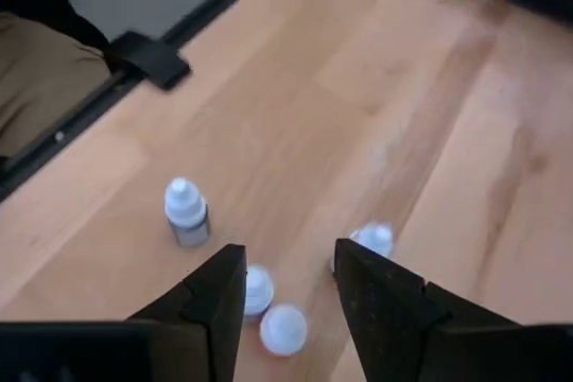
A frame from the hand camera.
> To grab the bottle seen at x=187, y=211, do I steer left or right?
left
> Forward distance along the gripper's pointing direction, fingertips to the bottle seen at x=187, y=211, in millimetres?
36 mm
